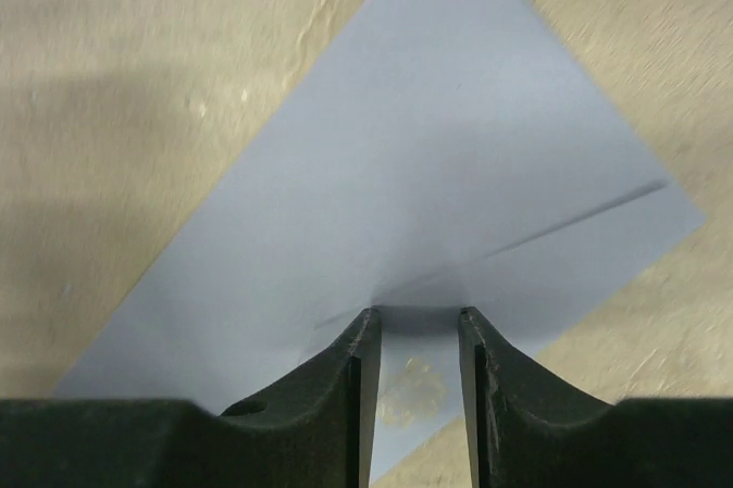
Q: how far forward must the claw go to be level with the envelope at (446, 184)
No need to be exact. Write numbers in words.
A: Twenty-nine millimetres.
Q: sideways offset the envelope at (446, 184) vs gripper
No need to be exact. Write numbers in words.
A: Right: eight millimetres.
